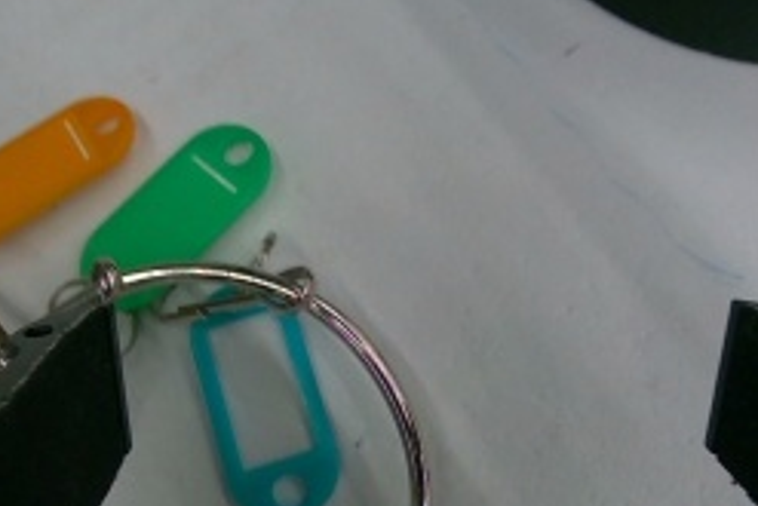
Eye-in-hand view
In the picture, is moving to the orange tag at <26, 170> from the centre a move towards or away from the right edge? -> away from
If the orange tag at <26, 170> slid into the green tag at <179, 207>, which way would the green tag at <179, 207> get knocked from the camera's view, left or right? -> right
